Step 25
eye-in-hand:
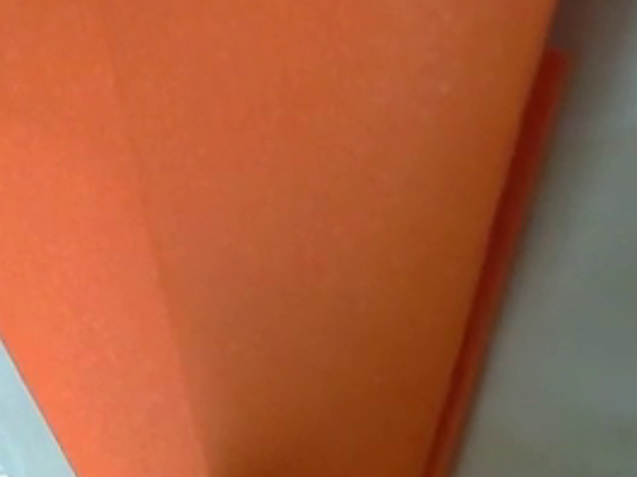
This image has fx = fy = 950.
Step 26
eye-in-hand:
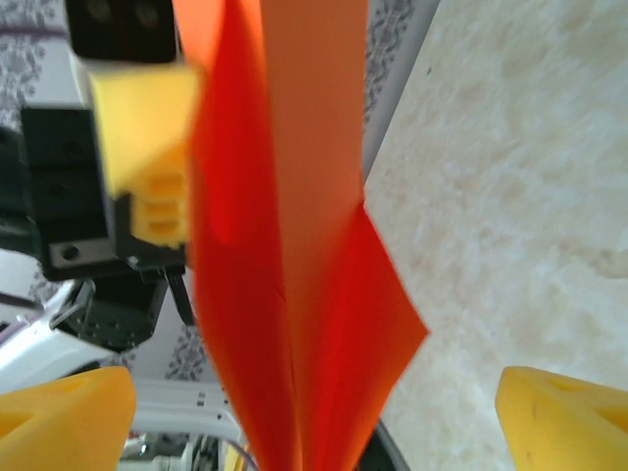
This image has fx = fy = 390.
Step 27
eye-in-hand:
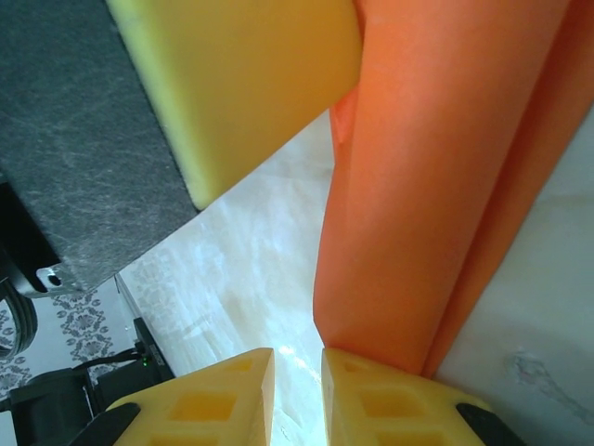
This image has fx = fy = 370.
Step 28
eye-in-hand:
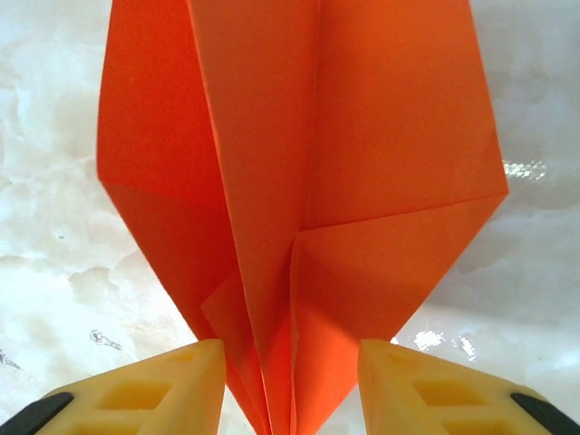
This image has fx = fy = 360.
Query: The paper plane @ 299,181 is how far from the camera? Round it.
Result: 0.10 m
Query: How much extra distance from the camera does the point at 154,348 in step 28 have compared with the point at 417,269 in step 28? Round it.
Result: 0.04 m
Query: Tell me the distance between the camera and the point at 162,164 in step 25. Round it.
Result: 0.08 m
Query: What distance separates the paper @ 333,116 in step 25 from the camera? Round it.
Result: 0.07 m
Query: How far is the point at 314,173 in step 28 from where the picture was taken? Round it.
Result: 0.10 m
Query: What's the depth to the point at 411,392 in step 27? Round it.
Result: 0.07 m
